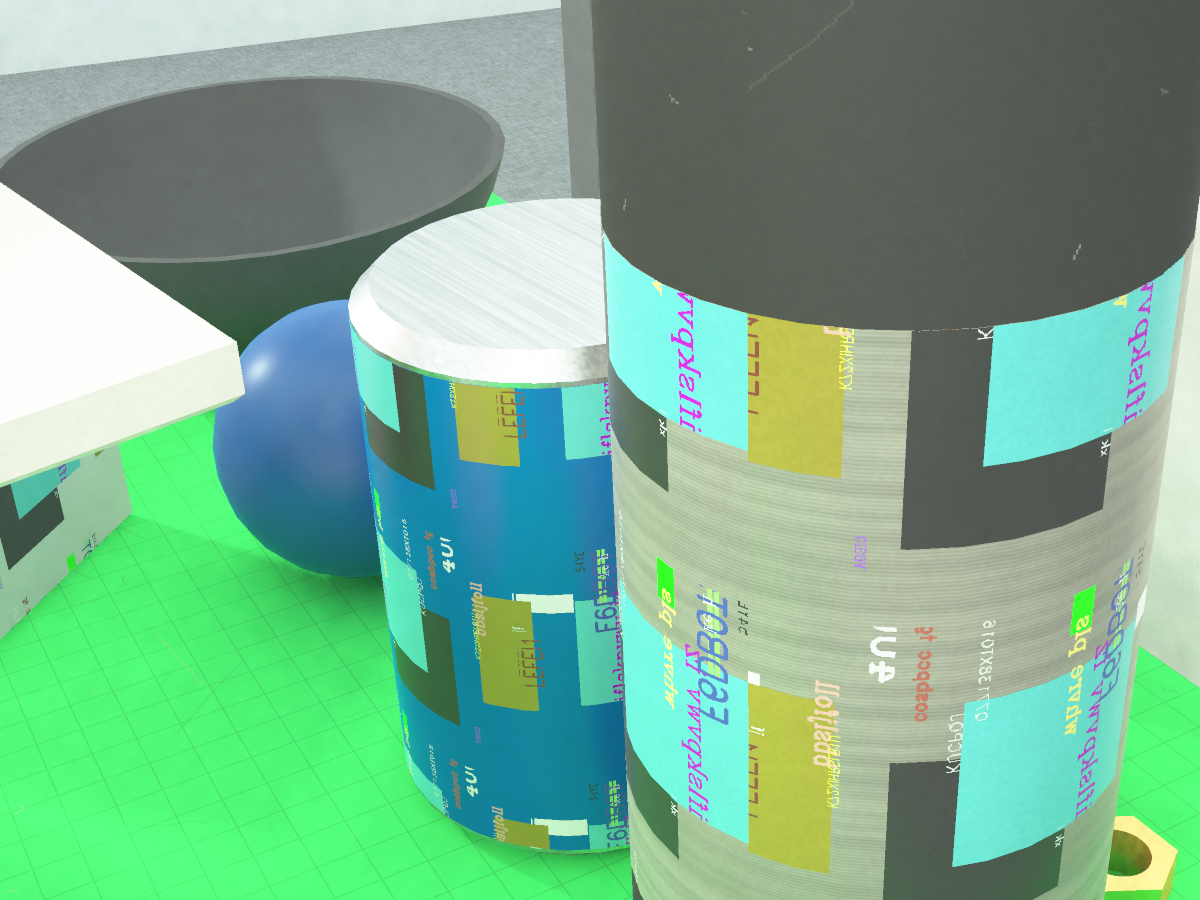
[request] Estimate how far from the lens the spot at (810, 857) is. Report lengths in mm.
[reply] Close to 236 mm.
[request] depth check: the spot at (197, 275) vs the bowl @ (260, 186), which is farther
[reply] The farther one is the bowl @ (260, 186).
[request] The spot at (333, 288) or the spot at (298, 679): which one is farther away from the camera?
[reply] the spot at (333, 288)
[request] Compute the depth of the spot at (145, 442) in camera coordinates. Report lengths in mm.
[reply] About 489 mm.
